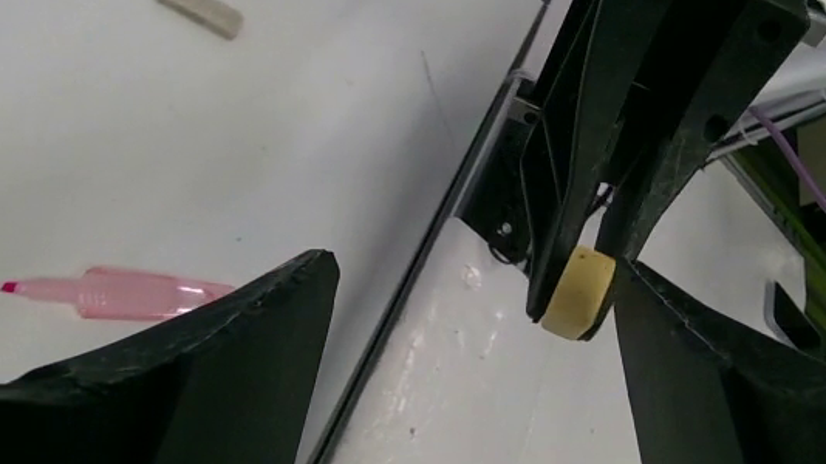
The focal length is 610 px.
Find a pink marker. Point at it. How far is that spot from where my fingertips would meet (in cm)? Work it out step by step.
Where the fingertips would meet: pixel (470, 268), depth: about 14.9 cm
Pink marker: pixel (109, 291), depth: about 32.3 cm
Forward = object depth - fingertip depth = 32.3 - 14.9 = 17.4 cm
Right of the fingertips: about -20.1 cm
Down from the fingertips: about 3.2 cm
Straight-line distance = sqrt(forward^2 + right^2 + down^2) = sqrt(17.4^2 + (-20.1)^2 + 3.2^2) = 26.8 cm
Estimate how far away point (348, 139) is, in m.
0.473
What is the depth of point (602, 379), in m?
0.577
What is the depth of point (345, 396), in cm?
40.6
